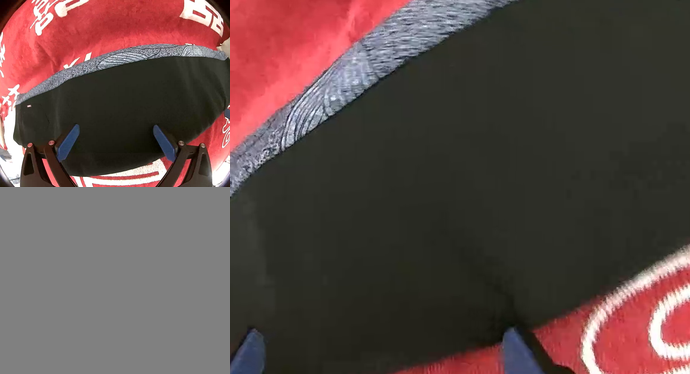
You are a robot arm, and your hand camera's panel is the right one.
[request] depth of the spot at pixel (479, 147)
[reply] Roughly 6.5 in.
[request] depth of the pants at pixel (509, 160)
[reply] Roughly 6.2 in.
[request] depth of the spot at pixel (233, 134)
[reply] Roughly 11.7 in.
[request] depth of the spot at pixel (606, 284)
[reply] Roughly 5.3 in.
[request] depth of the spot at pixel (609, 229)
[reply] Roughly 5.4 in.
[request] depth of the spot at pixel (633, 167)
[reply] Roughly 5.5 in.
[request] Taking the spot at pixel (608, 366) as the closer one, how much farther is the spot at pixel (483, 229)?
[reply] Roughly 1.2 in.
